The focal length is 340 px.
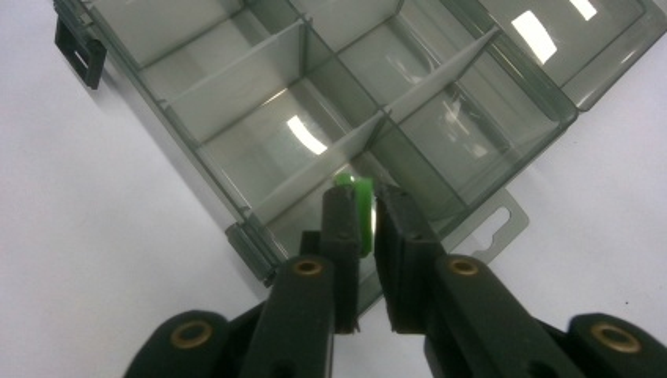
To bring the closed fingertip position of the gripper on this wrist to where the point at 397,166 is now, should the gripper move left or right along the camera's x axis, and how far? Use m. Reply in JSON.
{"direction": "right", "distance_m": 0.019}

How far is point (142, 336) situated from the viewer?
13.9cm

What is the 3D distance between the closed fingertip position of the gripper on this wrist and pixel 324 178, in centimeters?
4.7

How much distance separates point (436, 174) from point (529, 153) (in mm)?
41

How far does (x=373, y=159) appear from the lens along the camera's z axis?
161 mm

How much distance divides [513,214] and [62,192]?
0.615 feet

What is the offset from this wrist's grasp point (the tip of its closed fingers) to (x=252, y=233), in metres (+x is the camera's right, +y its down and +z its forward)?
(-0.036, 0.009, 0.005)

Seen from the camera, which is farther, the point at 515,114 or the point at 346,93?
the point at 515,114

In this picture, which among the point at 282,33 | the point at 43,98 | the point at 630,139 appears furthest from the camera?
the point at 630,139

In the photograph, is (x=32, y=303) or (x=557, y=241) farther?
(x=557, y=241)

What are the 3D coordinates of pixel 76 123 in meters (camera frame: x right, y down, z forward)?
(-0.117, -0.030, 0.155)

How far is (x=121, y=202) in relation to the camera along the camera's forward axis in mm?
150

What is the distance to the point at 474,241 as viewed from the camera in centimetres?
12.7

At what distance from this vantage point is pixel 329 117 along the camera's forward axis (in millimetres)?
166

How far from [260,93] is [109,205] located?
3.25 inches

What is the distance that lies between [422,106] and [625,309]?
0.451 ft

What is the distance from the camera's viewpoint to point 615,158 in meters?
0.18

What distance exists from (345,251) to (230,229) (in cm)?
7.5

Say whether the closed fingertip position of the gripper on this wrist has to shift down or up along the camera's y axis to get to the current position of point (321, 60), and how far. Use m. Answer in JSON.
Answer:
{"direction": "up", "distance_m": 0.059}

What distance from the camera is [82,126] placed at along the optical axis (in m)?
0.15

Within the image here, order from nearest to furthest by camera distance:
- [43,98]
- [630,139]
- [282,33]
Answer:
[282,33], [43,98], [630,139]

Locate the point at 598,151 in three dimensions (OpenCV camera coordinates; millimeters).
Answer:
(140, -19, 178)

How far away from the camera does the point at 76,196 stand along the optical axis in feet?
0.49

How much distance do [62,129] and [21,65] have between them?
1.50 inches

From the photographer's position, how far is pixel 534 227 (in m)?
0.17

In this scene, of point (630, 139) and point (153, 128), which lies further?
point (630, 139)

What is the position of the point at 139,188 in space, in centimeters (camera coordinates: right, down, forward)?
(-8.6, 0.0, 15.2)
